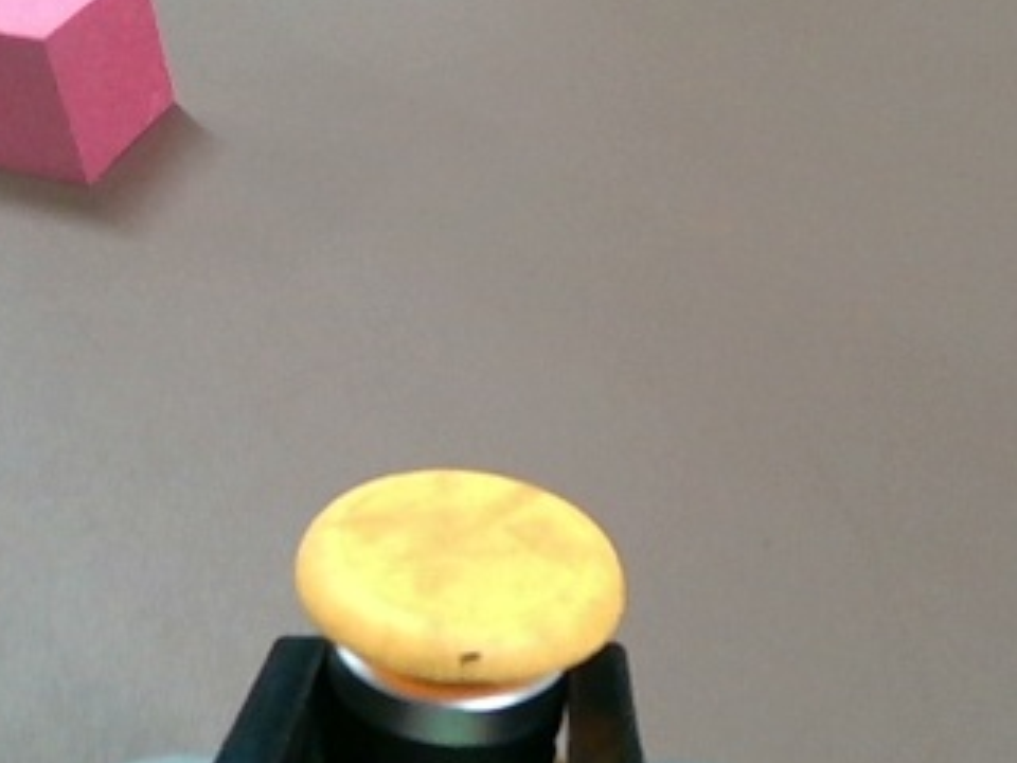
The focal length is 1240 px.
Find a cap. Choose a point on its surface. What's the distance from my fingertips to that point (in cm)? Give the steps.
Where the fingertips would meet: at (447, 762), depth: about 16.4 cm
Cap: at (462, 570), depth: about 14.3 cm
Forward = object depth - fingertip depth = 14.3 - 16.4 = -2.1 cm
Right of the fingertips: about 0.3 cm
Down from the fingertips: about -3.0 cm
Straight-line distance = sqrt(forward^2 + right^2 + down^2) = sqrt((-2.1)^2 + 0.3^2 + (-3.0)^2) = 3.7 cm
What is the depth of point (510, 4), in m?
0.525
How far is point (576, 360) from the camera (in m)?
0.359
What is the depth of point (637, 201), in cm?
41.7
